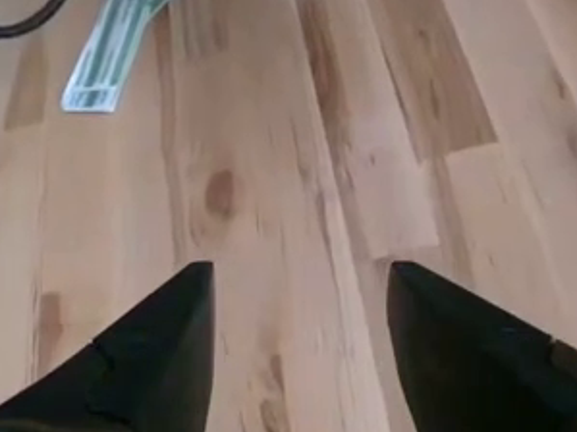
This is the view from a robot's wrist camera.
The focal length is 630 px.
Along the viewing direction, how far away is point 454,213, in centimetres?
That's 32.0 centimetres.
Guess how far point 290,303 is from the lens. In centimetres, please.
Looks like 31.7 centimetres.
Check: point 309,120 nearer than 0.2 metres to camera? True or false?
false
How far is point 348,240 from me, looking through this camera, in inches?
The depth is 12.8 inches.
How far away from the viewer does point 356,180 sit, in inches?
Depth: 13.4 inches.
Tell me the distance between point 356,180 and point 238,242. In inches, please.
Looks like 2.8 inches.
